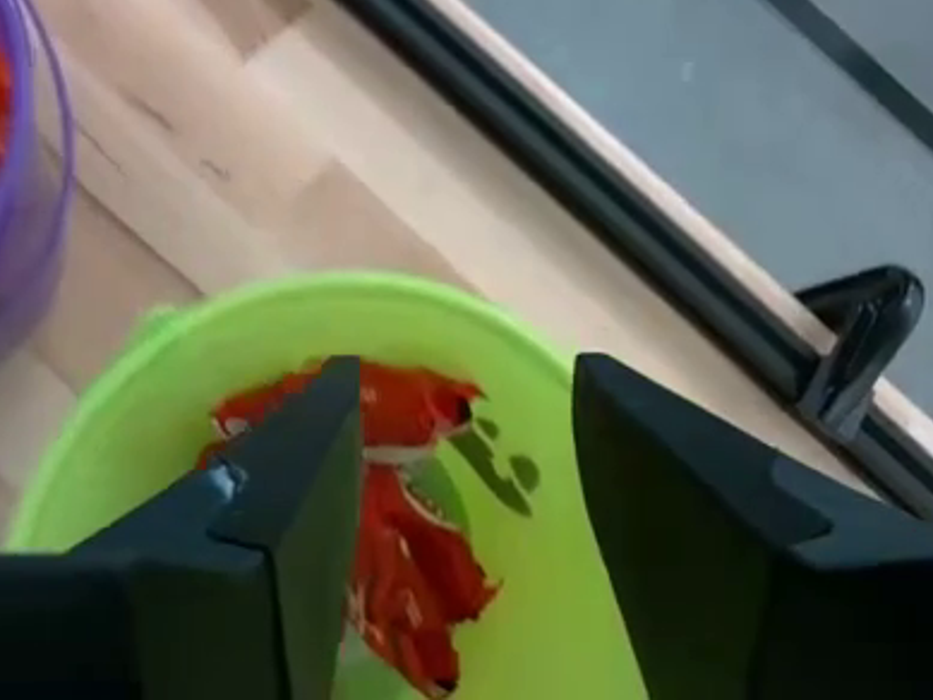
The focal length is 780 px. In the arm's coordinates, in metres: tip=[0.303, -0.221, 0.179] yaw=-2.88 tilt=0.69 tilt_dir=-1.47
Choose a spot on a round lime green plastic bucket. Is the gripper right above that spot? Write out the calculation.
Round lime green plastic bucket: pixel (548, 648)
Spot straight below the gripper: (391, 462)
Error right in the image ≈ 0.043 m
Error up in the image ≈ -0.049 m
Image right, in the arm's axes = (cos(yaw), sin(yaw)) = (cos(-2.88), sin(-2.88)) = (-0.966, -0.259)
Image up, in the arm's axes = (-sin(yaw), cos(yaw)) = (0.259, -0.966)
Move = error right × image right + error up × image up = 0.043 × (-0.966, -0.259) + (-0.049) × (0.259, -0.966) = (-0.054, 0.036) m
Goal = tip + move = (0.303, -0.221) + (-0.054, 0.036) = (0.249, -0.185) m
Distance to move = √((-0.054)² + 0.036²) = 0.065 m
Lined up (within 0.02 m)? 0.065 ≥ 0.02, so no
